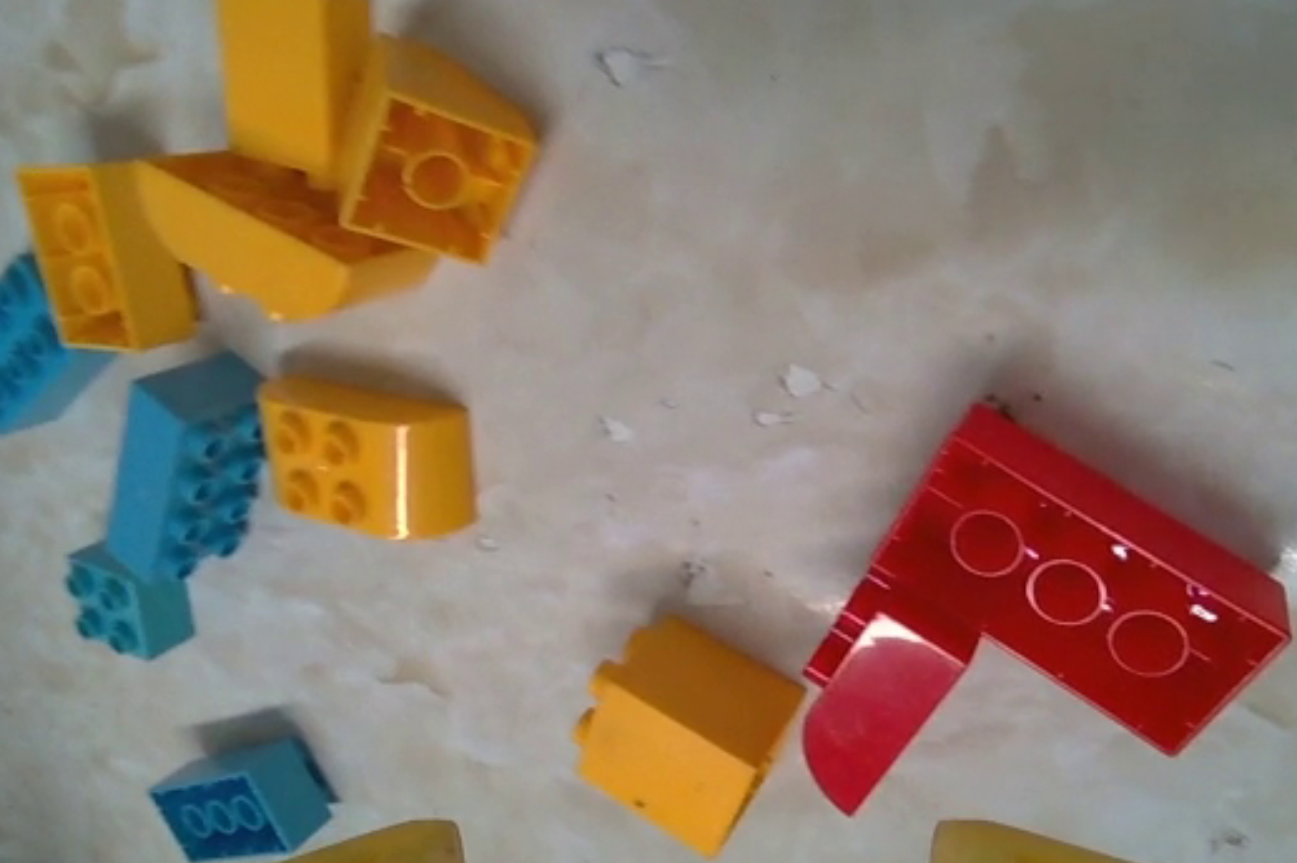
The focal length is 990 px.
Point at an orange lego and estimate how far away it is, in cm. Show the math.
Location: (691, 731)
Opposite edges: (592, 677), (763, 777)
Span in the image = sqrt((763 - 592)^2 + (777 - 677)^2) = 198 px
Physical span ≈ 4.4 cm
Distance from the camera = focal length * physical span / span in the image = 990 * 4.4 / 198 = 22.0 cm
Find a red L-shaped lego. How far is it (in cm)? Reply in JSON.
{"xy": [1067, 598], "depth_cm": 17.3}
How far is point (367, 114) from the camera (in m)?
0.20
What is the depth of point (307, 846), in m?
0.35
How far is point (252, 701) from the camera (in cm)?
33.8
